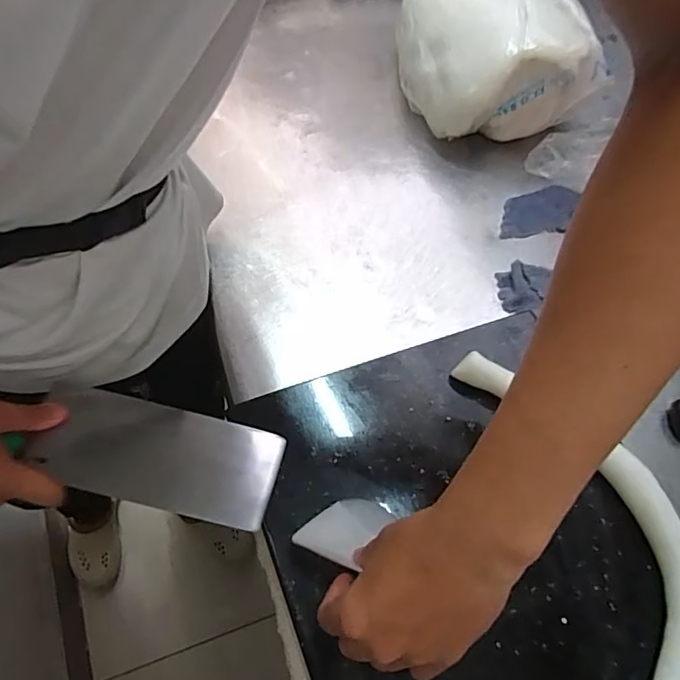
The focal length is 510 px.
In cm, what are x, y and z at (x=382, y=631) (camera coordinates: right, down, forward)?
(2.3, 16.0, 26.3)

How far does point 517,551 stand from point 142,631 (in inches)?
45.97

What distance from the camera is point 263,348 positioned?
0.520 meters

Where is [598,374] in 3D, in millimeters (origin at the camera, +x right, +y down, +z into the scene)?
(113, 17, 232)

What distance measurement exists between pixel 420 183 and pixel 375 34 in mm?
401

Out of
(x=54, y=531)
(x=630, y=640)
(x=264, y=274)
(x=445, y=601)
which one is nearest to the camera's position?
(x=445, y=601)

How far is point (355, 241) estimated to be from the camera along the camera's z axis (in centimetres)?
58.3

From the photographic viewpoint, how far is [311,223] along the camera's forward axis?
23.73 inches

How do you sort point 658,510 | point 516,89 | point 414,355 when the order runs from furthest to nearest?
point 516,89, point 414,355, point 658,510

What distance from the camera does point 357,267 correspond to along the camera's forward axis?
566 mm

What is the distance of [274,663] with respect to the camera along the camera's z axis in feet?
3.700

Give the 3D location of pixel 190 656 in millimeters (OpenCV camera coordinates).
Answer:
(-353, 743, 1102)

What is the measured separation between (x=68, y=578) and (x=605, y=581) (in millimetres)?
1154

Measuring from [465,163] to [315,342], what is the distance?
0.308 m

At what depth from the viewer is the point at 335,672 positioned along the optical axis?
341 millimetres

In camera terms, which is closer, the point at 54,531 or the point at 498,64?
the point at 498,64

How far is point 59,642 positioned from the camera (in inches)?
37.15

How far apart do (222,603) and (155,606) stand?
6.16 inches

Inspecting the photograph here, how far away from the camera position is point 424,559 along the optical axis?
262mm

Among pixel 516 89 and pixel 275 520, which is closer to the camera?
pixel 275 520

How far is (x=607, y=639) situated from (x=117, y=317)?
1.489ft

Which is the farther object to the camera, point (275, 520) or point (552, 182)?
point (552, 182)

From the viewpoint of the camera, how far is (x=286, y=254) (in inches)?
22.66
